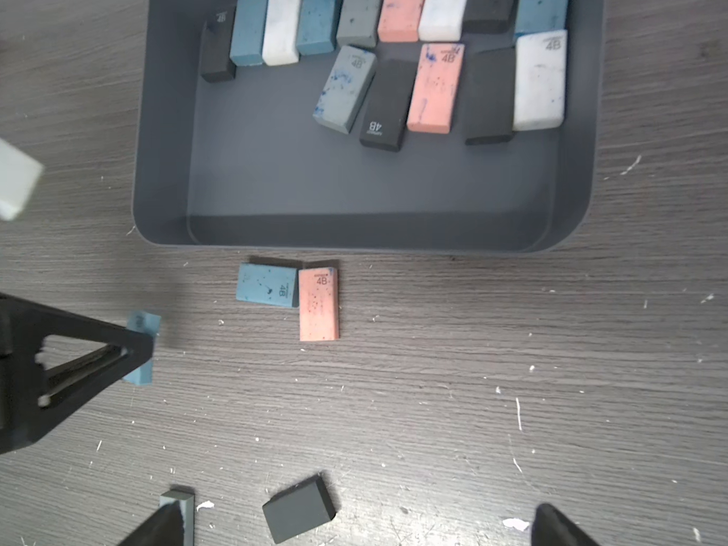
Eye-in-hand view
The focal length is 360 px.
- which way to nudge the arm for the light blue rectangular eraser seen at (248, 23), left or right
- left
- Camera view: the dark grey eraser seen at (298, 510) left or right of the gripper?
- left
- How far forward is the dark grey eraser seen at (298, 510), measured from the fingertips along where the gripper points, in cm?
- ~9.0 cm
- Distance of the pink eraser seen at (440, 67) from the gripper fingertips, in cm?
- ~22.1 cm
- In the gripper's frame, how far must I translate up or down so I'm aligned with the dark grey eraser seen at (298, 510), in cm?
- 11.8 cm down
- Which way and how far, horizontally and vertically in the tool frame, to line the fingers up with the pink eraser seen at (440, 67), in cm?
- 4.1 cm right, 11.6 cm up
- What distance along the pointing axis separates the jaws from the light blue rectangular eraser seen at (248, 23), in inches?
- ~9.6 in
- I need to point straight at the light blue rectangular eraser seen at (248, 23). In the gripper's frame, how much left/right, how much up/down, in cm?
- 8.3 cm left, 14.7 cm up
